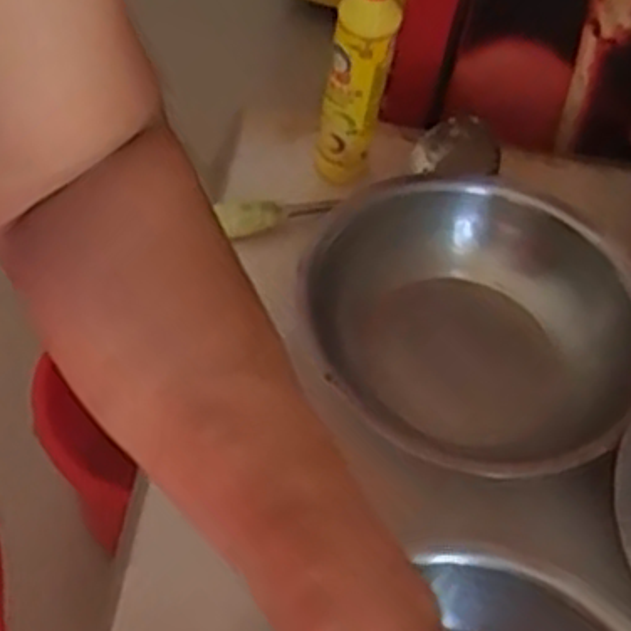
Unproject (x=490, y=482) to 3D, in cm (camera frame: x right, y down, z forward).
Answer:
(13.4, 12.7, 82.2)

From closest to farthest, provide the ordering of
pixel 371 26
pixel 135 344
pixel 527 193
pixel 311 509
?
pixel 311 509, pixel 135 344, pixel 371 26, pixel 527 193

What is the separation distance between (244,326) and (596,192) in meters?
0.79

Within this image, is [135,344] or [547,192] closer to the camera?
[135,344]

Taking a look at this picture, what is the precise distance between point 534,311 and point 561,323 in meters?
0.03

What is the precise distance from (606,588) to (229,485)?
533mm

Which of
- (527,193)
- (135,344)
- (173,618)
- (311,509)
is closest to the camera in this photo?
(311,509)

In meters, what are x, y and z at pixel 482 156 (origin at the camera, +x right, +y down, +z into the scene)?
(0.170, -0.162, 1.072)

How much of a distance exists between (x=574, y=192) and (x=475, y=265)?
139 millimetres

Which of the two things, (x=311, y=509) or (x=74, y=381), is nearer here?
(x=311, y=509)

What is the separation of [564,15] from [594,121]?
0.12 metres

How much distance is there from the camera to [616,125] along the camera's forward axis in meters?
1.13

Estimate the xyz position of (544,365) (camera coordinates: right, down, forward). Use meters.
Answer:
(0.206, 0.044, 0.964)

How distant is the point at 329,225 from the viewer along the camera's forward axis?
42.29 inches

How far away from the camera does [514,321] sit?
0.99m

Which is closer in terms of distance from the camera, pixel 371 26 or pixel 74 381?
pixel 74 381

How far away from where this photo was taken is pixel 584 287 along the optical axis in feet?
3.19

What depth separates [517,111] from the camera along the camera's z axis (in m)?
1.19

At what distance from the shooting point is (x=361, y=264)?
105.5 centimetres

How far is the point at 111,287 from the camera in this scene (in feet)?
1.16

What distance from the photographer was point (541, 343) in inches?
38.59

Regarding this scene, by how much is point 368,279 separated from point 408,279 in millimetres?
43

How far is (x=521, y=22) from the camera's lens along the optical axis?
3.720ft
